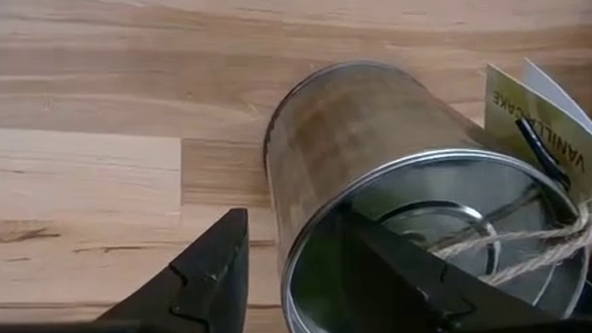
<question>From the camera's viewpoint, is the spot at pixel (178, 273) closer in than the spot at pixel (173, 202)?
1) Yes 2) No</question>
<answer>1</answer>
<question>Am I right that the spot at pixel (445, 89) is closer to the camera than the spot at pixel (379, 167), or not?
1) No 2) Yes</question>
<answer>1</answer>
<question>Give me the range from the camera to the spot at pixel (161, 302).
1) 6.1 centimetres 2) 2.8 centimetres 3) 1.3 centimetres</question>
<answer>1</answer>
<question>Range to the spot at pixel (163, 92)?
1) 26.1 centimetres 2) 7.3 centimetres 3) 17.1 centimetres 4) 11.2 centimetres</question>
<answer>3</answer>
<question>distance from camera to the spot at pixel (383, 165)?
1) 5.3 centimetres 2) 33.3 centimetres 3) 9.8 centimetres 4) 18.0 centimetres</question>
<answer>3</answer>
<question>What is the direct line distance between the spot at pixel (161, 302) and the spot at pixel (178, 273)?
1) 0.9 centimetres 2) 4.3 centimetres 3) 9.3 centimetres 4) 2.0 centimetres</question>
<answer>1</answer>
